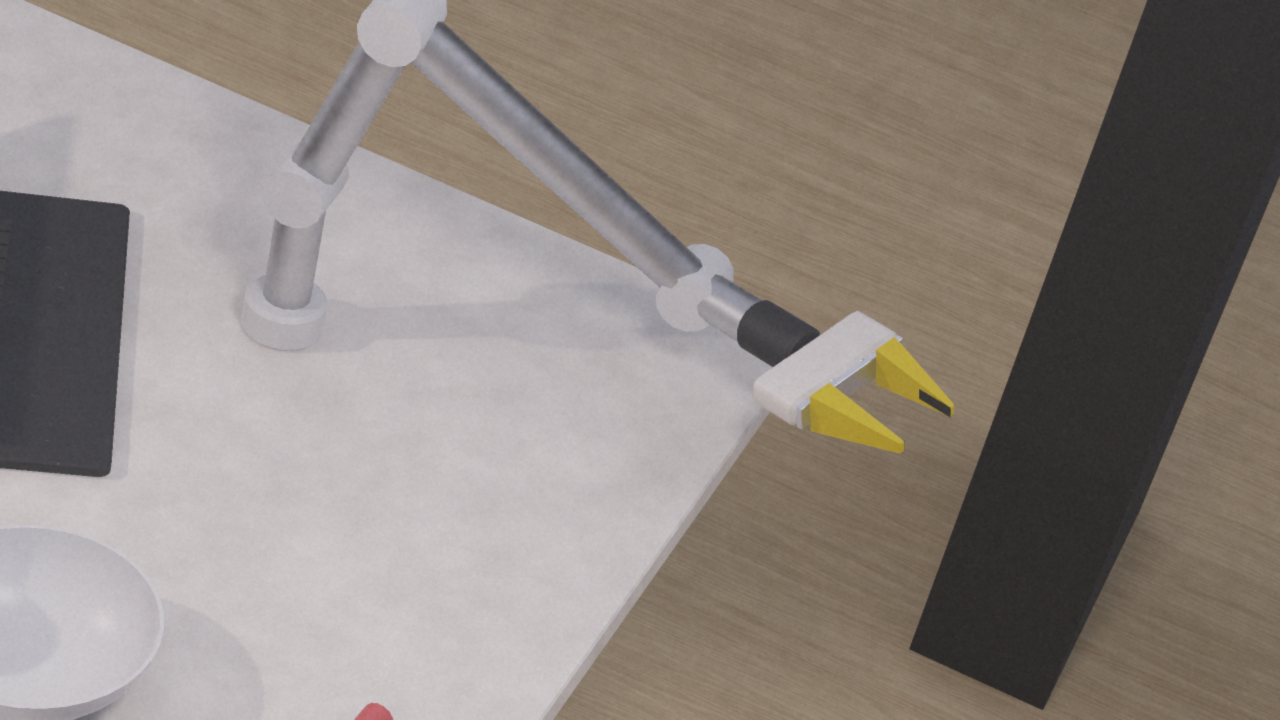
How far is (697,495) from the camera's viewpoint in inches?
93.13

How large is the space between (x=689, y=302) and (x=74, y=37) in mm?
691

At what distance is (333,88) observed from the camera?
89.19 inches

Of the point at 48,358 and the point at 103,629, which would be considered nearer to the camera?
the point at 103,629

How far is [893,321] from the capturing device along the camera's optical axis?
3775 mm

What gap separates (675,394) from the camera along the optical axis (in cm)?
246.5

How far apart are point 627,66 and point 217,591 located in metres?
2.080

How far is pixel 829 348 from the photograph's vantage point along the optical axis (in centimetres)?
234.4

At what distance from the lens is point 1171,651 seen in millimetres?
3371

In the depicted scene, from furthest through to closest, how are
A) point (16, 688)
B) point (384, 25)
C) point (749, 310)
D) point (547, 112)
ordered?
point (547, 112)
point (749, 310)
point (384, 25)
point (16, 688)

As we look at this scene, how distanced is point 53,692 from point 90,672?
3.3cm

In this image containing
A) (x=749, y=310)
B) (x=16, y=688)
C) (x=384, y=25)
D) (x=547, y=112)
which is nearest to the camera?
(x=16, y=688)

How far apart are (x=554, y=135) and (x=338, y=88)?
0.177 meters

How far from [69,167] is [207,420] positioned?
35.2 cm

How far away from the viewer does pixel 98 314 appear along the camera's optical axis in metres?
2.369

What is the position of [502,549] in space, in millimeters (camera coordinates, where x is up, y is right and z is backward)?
(-149, -108, -2264)

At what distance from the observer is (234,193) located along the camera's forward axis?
256.0 centimetres

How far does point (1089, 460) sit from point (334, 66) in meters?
1.392

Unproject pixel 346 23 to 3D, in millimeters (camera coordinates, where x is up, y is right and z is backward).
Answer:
(476, -415, -4066)

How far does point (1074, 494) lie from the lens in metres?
3.072

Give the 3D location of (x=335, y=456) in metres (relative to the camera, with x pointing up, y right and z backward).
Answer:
(-0.078, -0.245, -2.310)

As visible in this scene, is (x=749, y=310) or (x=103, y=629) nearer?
(x=103, y=629)
